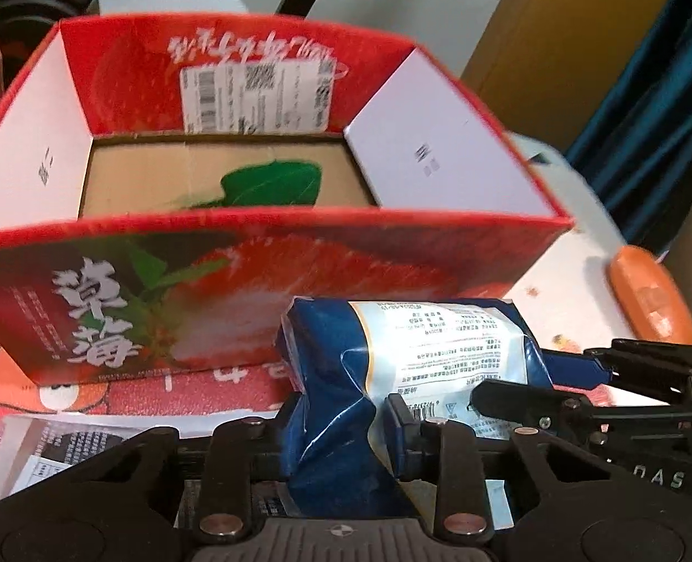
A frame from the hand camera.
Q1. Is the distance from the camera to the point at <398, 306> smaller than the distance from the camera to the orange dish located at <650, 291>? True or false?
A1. true

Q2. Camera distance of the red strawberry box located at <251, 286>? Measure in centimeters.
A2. Looks like 16.9 centimeters.

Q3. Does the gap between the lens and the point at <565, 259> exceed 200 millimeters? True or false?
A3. true

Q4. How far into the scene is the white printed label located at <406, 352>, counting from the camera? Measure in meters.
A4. Depth: 0.163 meters.

